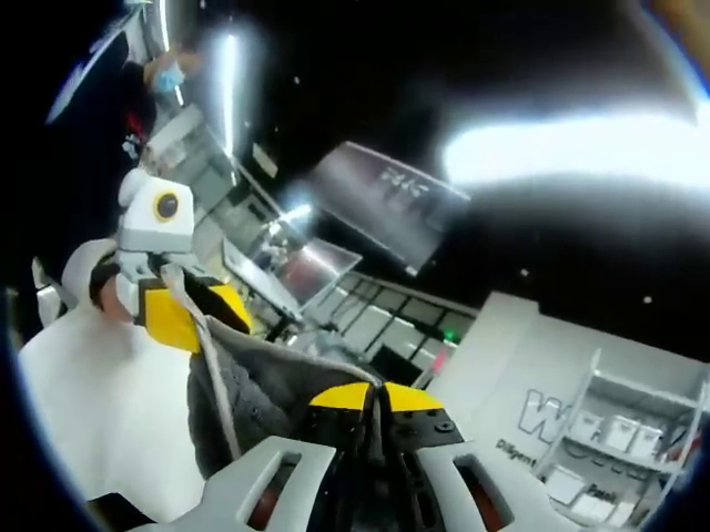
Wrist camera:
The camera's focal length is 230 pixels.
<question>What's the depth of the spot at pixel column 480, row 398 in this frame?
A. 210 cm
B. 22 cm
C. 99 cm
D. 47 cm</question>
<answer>A.</answer>
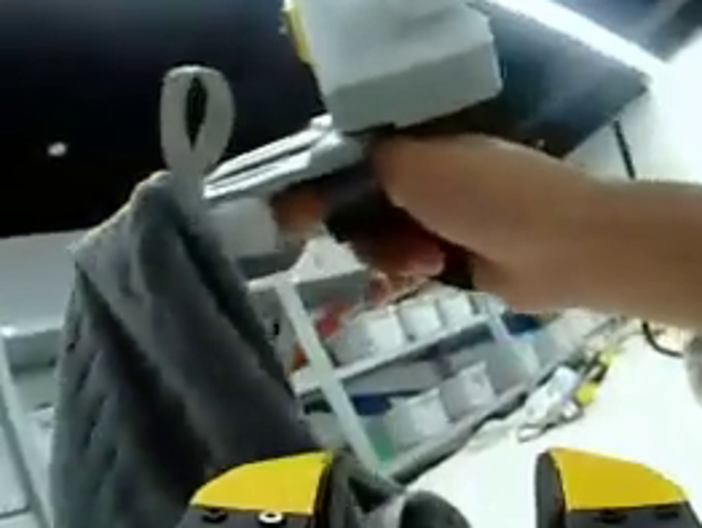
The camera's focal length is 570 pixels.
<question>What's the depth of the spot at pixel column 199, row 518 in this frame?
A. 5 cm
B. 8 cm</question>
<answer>B.</answer>
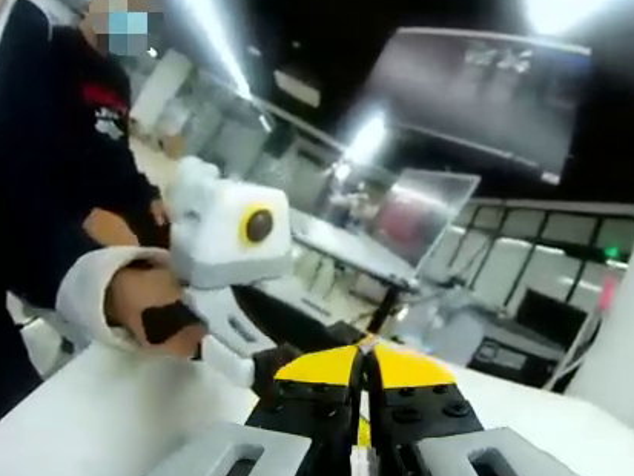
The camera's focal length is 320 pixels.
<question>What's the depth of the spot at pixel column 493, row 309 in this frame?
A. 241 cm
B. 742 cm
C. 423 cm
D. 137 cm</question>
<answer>A.</answer>
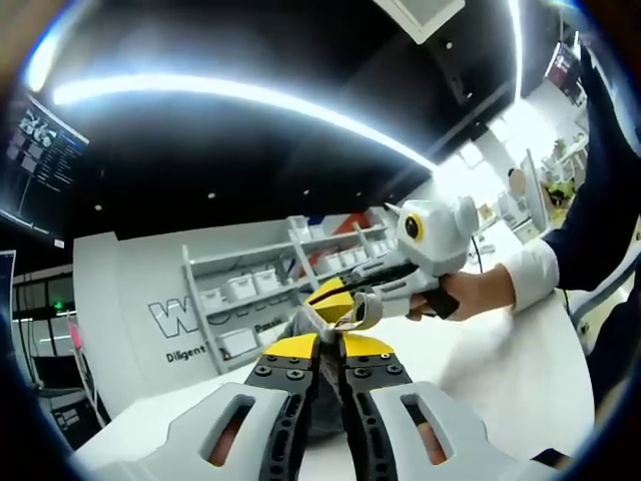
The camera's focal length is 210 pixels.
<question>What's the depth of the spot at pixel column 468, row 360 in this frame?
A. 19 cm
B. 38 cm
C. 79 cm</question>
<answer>A.</answer>
